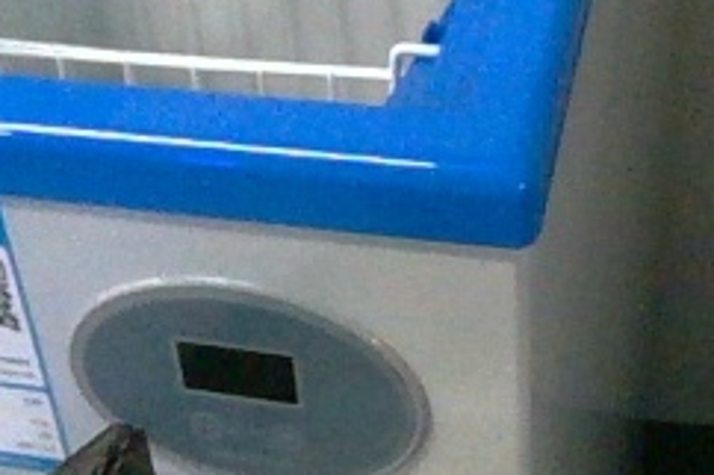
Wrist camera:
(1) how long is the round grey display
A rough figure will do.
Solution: 4 inches.
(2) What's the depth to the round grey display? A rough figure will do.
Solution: 14 inches.
